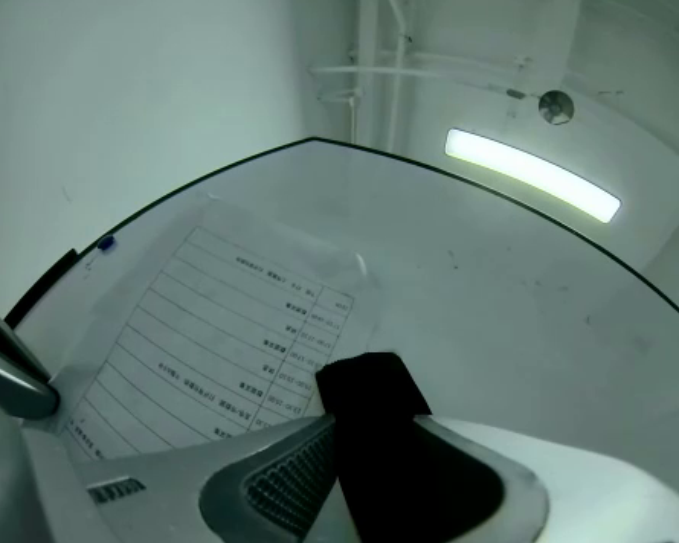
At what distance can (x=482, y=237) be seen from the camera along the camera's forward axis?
0.898ft

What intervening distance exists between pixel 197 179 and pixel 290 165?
0.19 metres

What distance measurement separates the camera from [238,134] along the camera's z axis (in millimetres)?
1474

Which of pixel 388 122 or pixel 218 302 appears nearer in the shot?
pixel 218 302

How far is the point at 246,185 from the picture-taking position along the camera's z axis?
37.6 cm

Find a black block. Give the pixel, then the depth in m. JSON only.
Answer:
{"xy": [368, 385], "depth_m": 0.108}

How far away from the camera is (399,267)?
0.744ft

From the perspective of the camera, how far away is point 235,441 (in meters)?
0.06

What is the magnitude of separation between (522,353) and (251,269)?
26.5 centimetres

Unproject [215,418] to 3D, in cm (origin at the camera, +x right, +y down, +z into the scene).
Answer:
(-8.5, 9.4, 12.7)

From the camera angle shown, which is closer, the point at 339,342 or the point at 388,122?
the point at 339,342

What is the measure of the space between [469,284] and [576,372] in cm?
13.8

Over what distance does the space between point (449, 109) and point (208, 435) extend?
2.39m

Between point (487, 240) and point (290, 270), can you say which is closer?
point (290, 270)

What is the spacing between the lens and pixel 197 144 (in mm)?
1279

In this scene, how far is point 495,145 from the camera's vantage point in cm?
116.4

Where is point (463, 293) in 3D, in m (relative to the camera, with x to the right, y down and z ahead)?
(0.119, 0.020, 0.202)

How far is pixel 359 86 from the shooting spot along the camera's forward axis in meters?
1.76
